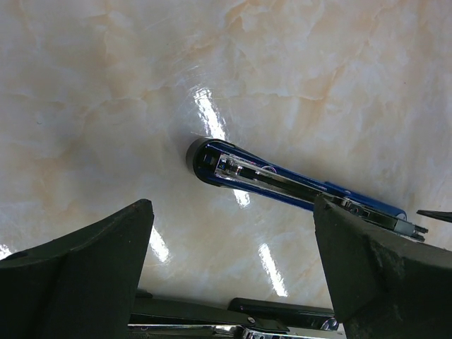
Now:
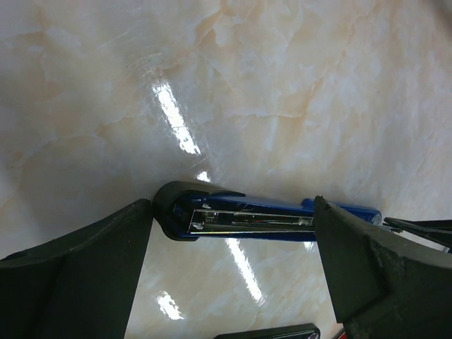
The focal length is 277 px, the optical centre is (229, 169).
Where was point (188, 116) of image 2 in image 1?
[216, 90]
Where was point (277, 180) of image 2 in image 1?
[296, 157]
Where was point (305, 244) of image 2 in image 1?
hidden
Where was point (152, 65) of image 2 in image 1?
[187, 44]
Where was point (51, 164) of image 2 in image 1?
[105, 118]
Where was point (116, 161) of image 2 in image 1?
[155, 122]
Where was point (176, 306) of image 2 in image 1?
[198, 260]
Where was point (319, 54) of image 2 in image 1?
[341, 42]
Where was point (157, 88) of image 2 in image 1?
[190, 64]
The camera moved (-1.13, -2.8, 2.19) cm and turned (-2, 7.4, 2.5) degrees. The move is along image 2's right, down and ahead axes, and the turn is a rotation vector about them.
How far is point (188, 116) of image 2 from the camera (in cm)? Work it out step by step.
In image 1: (216, 90)
Lens distortion: small
Corrected for the turn = (216, 90) rotated by (2, -7.4, -2.5) degrees = (176, 80)
Shift in y = 80 − 116 = -36 px
Pixels from centre = 80 − 169 = -89 px
Depth = (focal length × move down − pixels from centre × move ahead) / shift = (277 × (-2.8) − (-89) × 2.19) / (-36) = (-775.6 − (-194.91)) / (-36) = -580.69 / (-36) = 16.1 cm
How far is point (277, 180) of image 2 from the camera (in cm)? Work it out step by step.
In image 1: (296, 157)
Lens distortion: small
Corrected for the turn = (296, 157) rotated by (2, -7.4, -2.5) degrees = (258, 146)
Shift in y = 146 − 180 = -34 px
Pixels from centre = 146 − 169 = -23 px
Depth = (focal length × move down − pixels from centre × move ahead) / shift = (277 × (-2.8) − (-23) × 2.19) / (-34) = (-775.6 − (-50.37)) / (-34) = -725.23 / (-34) = 21.3 cm
